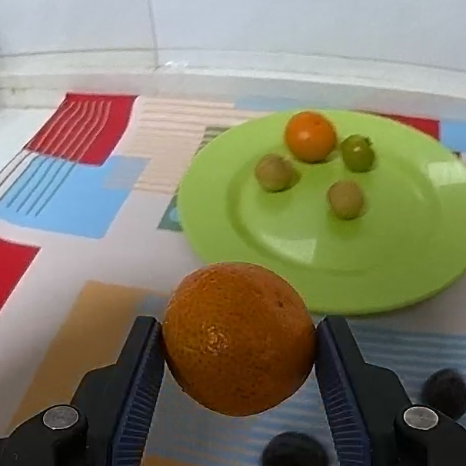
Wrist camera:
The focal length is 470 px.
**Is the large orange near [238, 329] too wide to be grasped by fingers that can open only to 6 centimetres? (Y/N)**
N

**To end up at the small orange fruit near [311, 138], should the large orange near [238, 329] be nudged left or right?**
right

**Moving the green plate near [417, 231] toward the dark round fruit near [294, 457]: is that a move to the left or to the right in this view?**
left

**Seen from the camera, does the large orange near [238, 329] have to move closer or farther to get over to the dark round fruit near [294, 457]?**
farther

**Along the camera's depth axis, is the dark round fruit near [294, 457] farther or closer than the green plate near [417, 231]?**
closer

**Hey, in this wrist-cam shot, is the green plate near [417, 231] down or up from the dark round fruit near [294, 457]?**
up

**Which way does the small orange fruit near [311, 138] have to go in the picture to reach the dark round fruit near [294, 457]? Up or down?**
down

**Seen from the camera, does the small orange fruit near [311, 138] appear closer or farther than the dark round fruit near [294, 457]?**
farther

